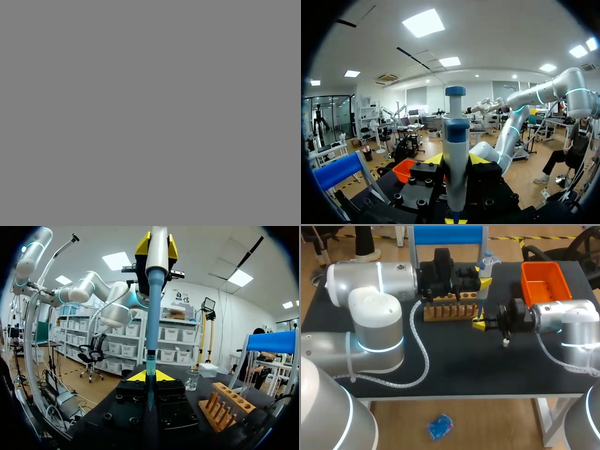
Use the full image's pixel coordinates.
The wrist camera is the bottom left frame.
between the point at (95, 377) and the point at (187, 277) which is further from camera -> the point at (187, 277)
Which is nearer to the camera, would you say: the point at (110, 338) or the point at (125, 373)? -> the point at (125, 373)
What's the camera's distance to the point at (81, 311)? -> roughly 2.21 m
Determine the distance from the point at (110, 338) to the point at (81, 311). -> roughly 1.17 m
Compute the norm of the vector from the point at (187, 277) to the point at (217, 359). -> roughly 2.32 m
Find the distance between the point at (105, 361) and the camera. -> roughly 1.98 m
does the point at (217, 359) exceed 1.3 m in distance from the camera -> yes
